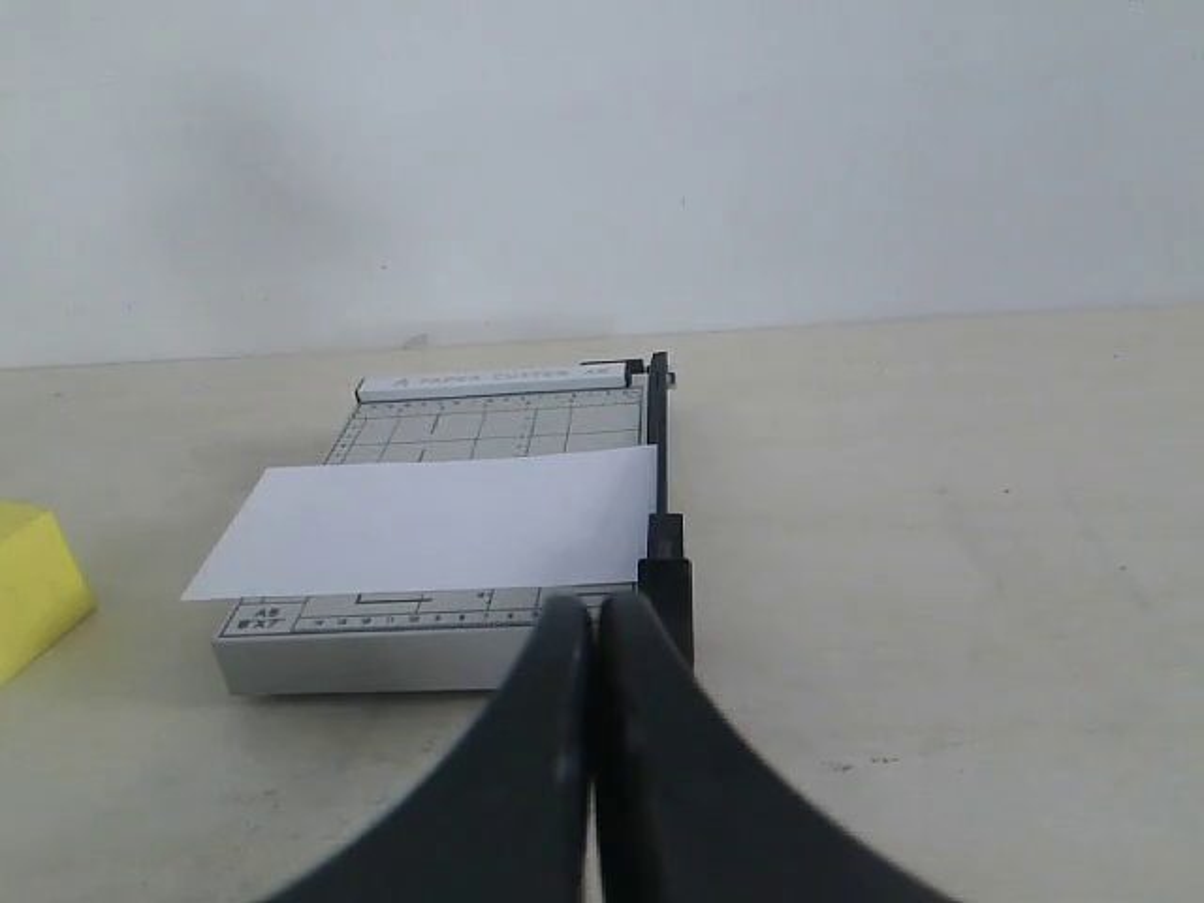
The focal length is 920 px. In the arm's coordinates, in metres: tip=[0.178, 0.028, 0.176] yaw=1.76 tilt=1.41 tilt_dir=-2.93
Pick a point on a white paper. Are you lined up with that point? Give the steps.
White paper: at (435, 523)
Going straight down, the gripper lands: below the picture
Gap right in the picture ≈ -0.094 m
Gap up in the picture ≈ 0.269 m
Picture right, in the arm's axes = (cos(yaw), sin(yaw)) = (cos(1.76), sin(1.76)) = (-0.188, 0.982)
Picture up, in the arm's axes = (-sin(yaw), cos(yaw)) = (-0.982, -0.188)
Move = gap right × picture right + gap up × picture up = -0.094 × (-0.188, 0.982) + 0.269 × (-0.982, -0.188) = (-0.246, -0.143) m
Goal = tip + move = (0.178, 0.028) + (-0.246, -0.143) = (-0.068, -0.115) m
Length of the move = √((-0.246)² + (-0.143)²) = 0.285 m
Lined up (within 0.02 m)? 0.285 ≥ 0.02, so no
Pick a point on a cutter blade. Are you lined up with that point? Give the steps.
Cutter blade: at (665, 546)
Going straight down, the gripper lands: below the picture
Gap right in the picture ≈ 0.012 m
Gap up in the picture ≈ 0.200 m
Picture right, in the arm's axes = (cos(yaw), sin(yaw)) = (cos(1.76), sin(1.76)) = (-0.188, 0.982)
Picture up, in the arm's axes = (-sin(yaw), cos(yaw)) = (-0.982, -0.188)
Move = gap right × picture right + gap up × picture up = 0.012 × (-0.188, 0.982) + 0.200 × (-0.982, -0.188) = (-0.199, -0.026) m
Goal = tip + move = (0.178, 0.028) + (-0.199, -0.026) = (-0.021, 0.002) m
Length of the move = √((-0.199)² + (-0.026)²) = 0.201 m
Lined up (within 0.02 m)? 0.201 ≥ 0.02, so no
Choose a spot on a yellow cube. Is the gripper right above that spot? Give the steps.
Yellow cube: at (36, 584)
Going straight down, the gripper lands: below the picture
Gap right in the picture ≈ -0.282 m
Gap up in the picture ≈ 0.257 m
Picture right, in the arm's axes = (cos(yaw), sin(yaw)) = (cos(1.76), sin(1.76)) = (-0.188, 0.982)
Picture up, in the arm's axes = (-sin(yaw), cos(yaw)) = (-0.982, -0.188)
Move = gap right × picture right + gap up × picture up = -0.282 × (-0.188, 0.982) + 0.257 × (-0.982, -0.188) = (-0.199, -0.325) m
Goal = tip + move = (0.178, 0.028) + (-0.199, -0.325) = (-0.021, -0.297) m
Length of the move = √((-0.199)² + (-0.325)²) = 0.381 m
Lined up (within 0.02 m)? 0.381 ≥ 0.02, so no
